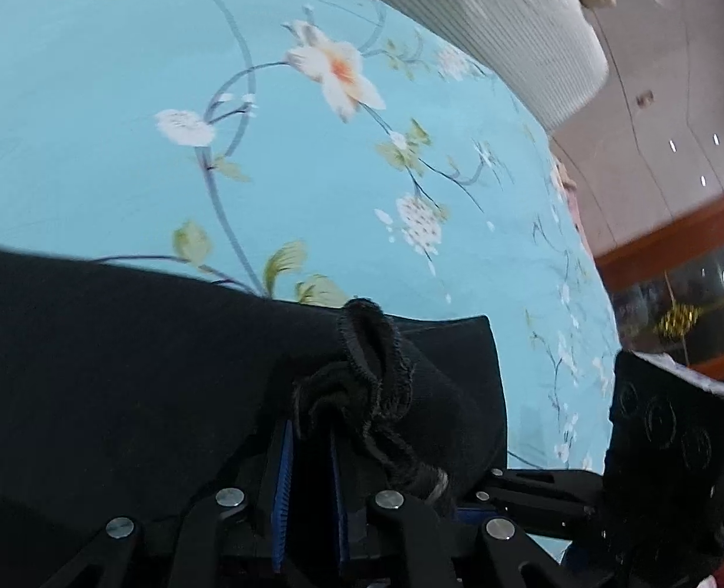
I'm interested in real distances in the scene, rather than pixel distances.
From the spot at (442, 262) to the spot at (186, 418) it is 22.7 cm.
From the spot at (448, 73) to the spot at (488, 359) it is 42.1 cm.
From the spot at (528, 567) to the spot at (520, 354) it is 29.0 cm.
Along the camera's viewing axis, the spot at (442, 262) is 28.5 cm out.
From the lens, the spot at (271, 552) is about 6.0 cm away.
The range from the camera to the spot at (528, 567) is 5.3 cm.
